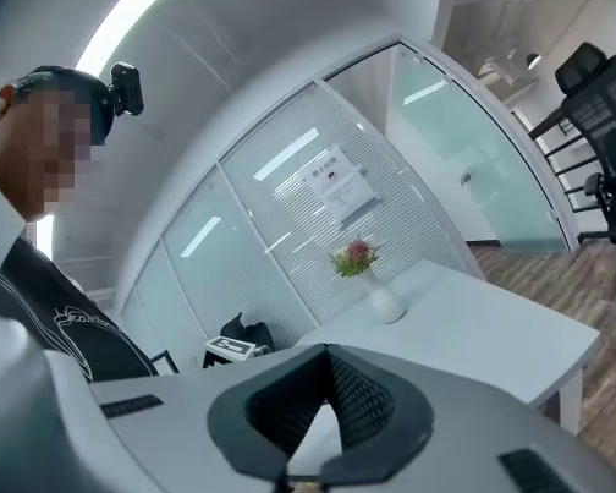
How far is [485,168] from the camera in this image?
46.74 inches

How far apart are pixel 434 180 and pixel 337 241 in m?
1.797

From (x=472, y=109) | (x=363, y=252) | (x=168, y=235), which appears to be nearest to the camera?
(x=363, y=252)

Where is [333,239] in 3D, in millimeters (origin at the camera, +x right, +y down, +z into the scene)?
(167, -51, 1236)

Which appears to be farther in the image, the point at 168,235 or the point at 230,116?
the point at 168,235

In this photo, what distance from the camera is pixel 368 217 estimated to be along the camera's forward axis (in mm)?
1159

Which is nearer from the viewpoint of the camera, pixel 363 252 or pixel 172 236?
pixel 363 252

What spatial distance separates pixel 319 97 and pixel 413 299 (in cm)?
159.2

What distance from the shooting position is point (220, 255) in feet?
5.115

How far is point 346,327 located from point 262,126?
64.83 inches

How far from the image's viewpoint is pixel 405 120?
5.808 ft

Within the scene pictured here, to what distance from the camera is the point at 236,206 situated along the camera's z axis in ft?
4.922

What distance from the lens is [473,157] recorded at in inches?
49.26

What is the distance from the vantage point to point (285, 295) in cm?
135.0

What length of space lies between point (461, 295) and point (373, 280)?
279mm

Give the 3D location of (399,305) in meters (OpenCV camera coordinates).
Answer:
(0.299, 0.195, 0.547)

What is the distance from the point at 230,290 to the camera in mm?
1525

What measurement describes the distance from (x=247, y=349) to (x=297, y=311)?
3.701ft

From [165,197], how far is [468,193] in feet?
11.325

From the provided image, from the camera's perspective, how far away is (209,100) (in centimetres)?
166.5

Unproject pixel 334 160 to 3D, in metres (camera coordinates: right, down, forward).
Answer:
(0.174, -0.604, 1.231)

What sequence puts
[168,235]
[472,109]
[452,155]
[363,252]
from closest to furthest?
1. [363,252]
2. [472,109]
3. [452,155]
4. [168,235]
